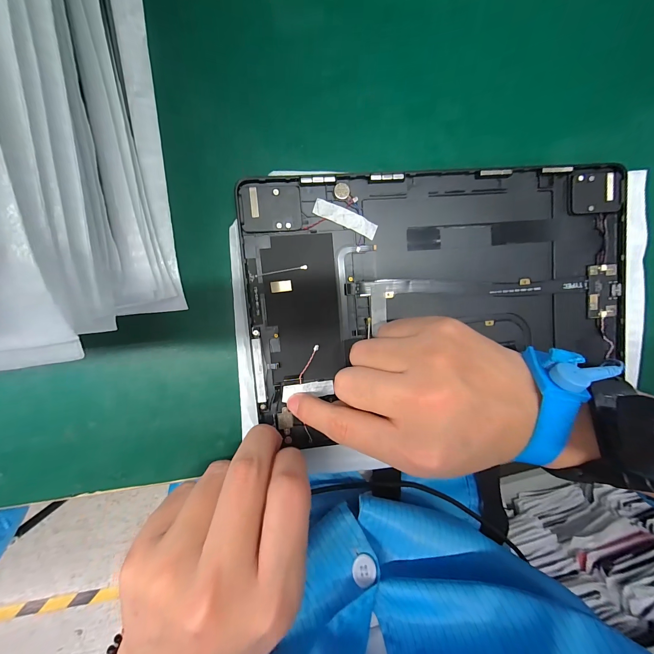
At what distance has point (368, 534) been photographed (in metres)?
0.240

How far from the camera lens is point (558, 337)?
0.201 m

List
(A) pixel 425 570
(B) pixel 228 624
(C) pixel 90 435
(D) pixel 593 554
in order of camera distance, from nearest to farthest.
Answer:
(B) pixel 228 624, (C) pixel 90 435, (A) pixel 425 570, (D) pixel 593 554

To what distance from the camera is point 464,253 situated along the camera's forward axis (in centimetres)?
19.3

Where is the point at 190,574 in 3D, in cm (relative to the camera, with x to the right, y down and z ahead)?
(-5.4, 9.8, 11.5)

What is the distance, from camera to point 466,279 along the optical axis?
0.639ft

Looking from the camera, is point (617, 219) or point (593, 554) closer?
point (617, 219)

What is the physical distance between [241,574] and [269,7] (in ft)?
0.961

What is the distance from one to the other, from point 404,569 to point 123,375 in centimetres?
25.3

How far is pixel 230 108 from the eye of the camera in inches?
7.07

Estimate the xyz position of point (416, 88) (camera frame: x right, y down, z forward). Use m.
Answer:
(0.057, -0.153, 0.186)

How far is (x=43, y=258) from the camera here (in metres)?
0.076

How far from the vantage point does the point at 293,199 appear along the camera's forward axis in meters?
0.174

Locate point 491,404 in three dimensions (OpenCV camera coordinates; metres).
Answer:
(0.081, 0.038, 0.143)

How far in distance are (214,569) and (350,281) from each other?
15.5 cm

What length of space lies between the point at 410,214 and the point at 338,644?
27.4 cm

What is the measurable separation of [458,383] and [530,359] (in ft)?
0.210

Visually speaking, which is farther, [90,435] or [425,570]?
[425,570]

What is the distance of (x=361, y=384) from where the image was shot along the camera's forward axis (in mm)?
147

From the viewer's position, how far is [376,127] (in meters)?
0.185

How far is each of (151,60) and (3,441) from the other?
0.793 ft

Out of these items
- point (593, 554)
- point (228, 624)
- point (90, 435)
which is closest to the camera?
point (228, 624)
